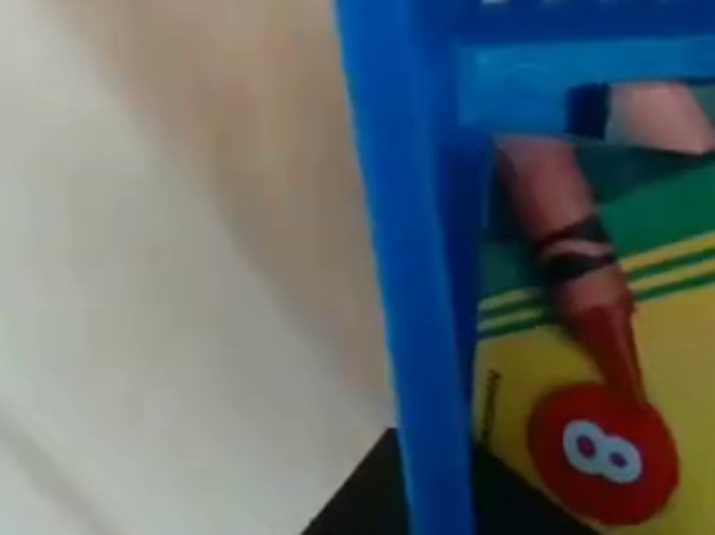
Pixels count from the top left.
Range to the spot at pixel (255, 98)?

Close to 108 mm.

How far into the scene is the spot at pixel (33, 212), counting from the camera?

It's 111 mm away.

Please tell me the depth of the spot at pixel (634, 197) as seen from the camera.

Around 101 mm.

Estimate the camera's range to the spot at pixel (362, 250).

The camera is 112 mm from the spot at pixel (362, 250).

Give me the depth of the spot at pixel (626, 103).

108 mm or so.

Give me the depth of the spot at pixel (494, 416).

104 mm, roughly.

